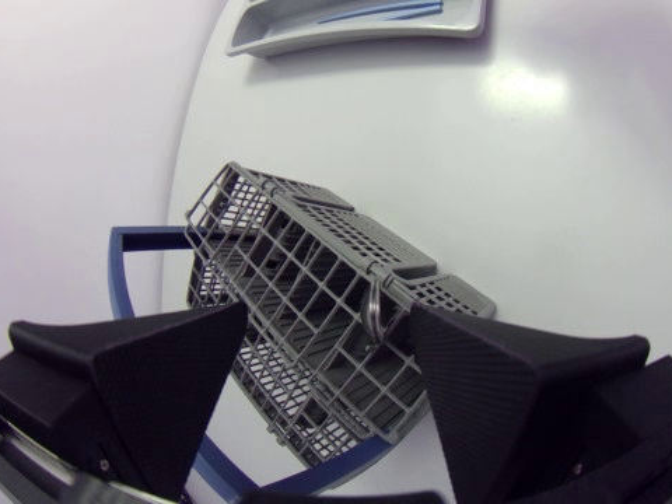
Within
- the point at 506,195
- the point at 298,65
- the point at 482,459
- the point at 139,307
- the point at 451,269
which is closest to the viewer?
the point at 482,459

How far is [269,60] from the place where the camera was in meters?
0.402

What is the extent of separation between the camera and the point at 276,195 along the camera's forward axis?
0.663 feet

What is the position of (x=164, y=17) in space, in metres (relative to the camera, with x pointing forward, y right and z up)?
(0.463, -0.372, 0.489)

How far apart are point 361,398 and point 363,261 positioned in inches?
2.84

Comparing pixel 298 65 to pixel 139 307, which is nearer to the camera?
pixel 298 65

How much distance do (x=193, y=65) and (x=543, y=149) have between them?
0.682 meters

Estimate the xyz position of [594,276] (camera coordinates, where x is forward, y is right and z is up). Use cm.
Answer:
(17.7, 19.0, -2.2)

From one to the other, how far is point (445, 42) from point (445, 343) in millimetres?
287

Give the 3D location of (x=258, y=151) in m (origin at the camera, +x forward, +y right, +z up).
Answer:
(0.405, -0.106, 0.134)

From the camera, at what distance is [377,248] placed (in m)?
0.214

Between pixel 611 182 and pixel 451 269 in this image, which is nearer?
pixel 611 182

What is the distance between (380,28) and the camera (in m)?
0.239

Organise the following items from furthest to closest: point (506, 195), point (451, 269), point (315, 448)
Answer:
point (451, 269)
point (506, 195)
point (315, 448)

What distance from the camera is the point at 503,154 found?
0.721 ft

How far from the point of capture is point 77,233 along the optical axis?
1.503ft

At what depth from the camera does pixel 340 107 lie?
1.052 feet

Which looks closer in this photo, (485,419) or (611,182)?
(485,419)

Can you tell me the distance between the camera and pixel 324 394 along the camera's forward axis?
16.2 cm

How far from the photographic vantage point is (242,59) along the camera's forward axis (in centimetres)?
44.8

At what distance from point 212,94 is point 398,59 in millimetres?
384

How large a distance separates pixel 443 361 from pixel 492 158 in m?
0.204

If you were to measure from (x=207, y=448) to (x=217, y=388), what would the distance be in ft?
0.129
